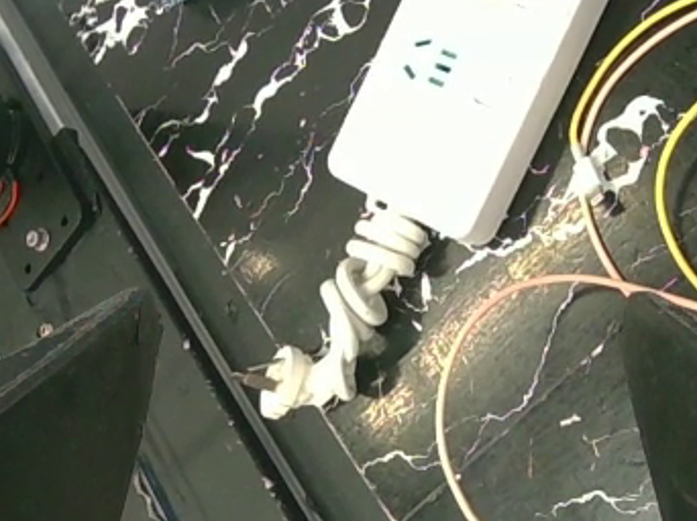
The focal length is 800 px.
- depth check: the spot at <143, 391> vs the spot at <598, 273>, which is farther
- the spot at <598, 273>
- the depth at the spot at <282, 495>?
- 385mm
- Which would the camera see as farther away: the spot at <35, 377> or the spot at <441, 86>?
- the spot at <441, 86>
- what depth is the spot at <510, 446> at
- 325mm
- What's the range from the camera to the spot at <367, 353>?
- 366mm
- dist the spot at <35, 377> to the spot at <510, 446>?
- 252mm
